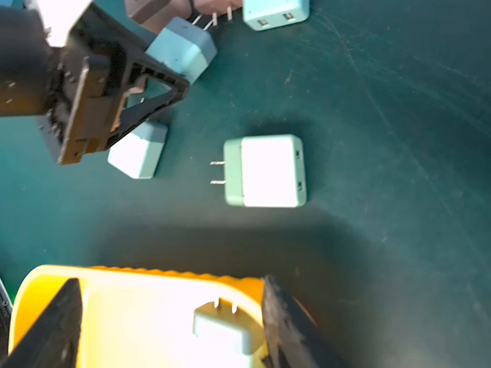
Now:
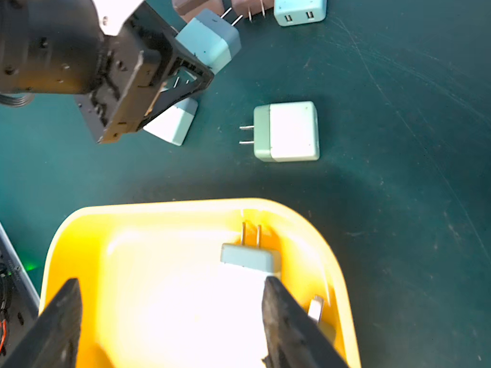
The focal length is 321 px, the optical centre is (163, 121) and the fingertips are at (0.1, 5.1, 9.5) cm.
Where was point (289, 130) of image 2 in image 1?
[266, 174]
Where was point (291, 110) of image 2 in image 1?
[267, 146]
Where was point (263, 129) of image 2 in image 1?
[235, 172]
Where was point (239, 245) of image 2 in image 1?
[213, 317]
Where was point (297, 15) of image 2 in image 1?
[273, 18]
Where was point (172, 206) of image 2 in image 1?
[133, 274]
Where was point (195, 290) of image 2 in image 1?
[173, 354]
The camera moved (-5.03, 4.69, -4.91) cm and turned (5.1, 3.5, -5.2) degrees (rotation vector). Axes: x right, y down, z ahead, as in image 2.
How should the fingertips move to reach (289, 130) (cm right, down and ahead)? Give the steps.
Same point in image 1: (266, 174)
Lens distortion: small
Corrected for the turn = (266, 174) rotated by (-5.1, -3.5, 5.2) degrees = (240, 211)
Shift in y = 211 - 130 = 81 px
Pixels from centre = 211 - 121 = 90 px
Depth = (focal length * move down - pixels from centre * move ahead) / shift = (321 * 4.69 - 90 * (-4.91)) / 81 = (1505.49 - (-441.9)) / 81 = 1947.39 / 81 = 24.0 cm
Right of the camera = (x - centre x) * depth / focal length = (289 - 163) * 24.0 / 321 = 9.4 cm
Down from the camera = (y - centre y) * depth / focal length = (130 - 121) * 24.0 / 321 = 0.7 cm
Offset = (right, down, depth) - fingertips = (9.4, 0.7, 24.0) - (0.1, 5.1, 9.5) = (9.3, -4.4, 14.5) cm
Between the fingers? no
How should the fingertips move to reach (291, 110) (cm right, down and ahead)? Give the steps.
Same point in image 1: (267, 146)
Lens distortion: small
Corrected for the turn = (267, 146) rotated by (-5.1, -3.5, 5.2) degrees = (243, 183)
Shift in y = 183 - 110 = 73 px
Pixels from centre = 183 - 121 = 62 px
Depth = (focal length * move down - pixels from centre * move ahead) / shift = (321 * 4.69 - 62 * (-4.91)) / 73 = (1505.49 - (-304.42)) / 73 = 1809.91 / 73 = 24.8 cm
Right of the camera = (x - centre x) * depth / focal length = (291 - 163) * 24.8 / 321 = 9.9 cm
Down from the camera = (y - centre y) * depth / focal length = (110 - 121) * 24.8 / 321 = -0.8 cm
Offset = (right, down, depth) - fingertips = (9.9, -0.8, 24.8) - (0.1, 5.1, 9.5) = (9.8, -5.9, 15.3) cm
Between the fingers? no
